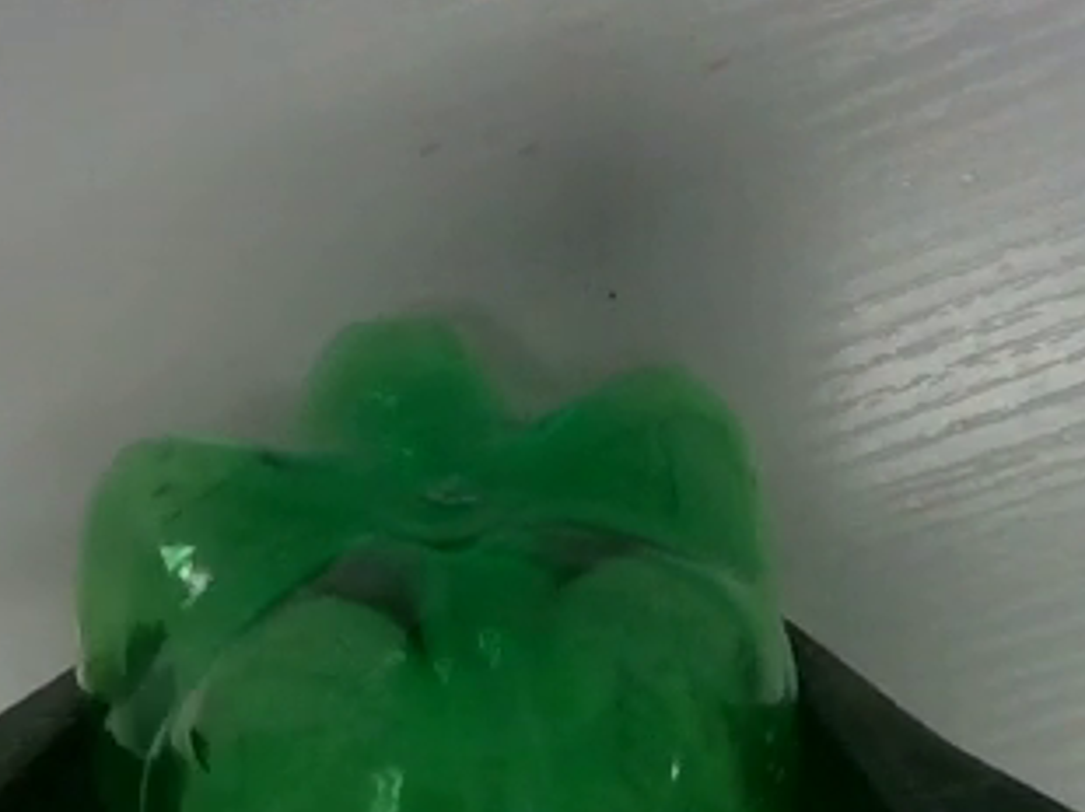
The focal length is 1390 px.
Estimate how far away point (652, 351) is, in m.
0.151
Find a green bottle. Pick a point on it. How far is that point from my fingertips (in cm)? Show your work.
Where the fingertips would meet: at (462, 654), depth ≈ 14.9 cm
Green bottle: at (439, 673), depth ≈ 9.6 cm
Ahead = object depth - fingertip depth = 9.6 - 14.9 = -5.3 cm
Right of the fingertips ≈ 0.0 cm
Down from the fingertips ≈ -0.6 cm
Total distance = sqrt(ahead^2 + right^2 + down^2) = sqrt((-5.3)^2 + 0.0^2 + (-0.6)^2) = 5.3 cm
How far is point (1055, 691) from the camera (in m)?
0.168
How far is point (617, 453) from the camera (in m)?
0.114
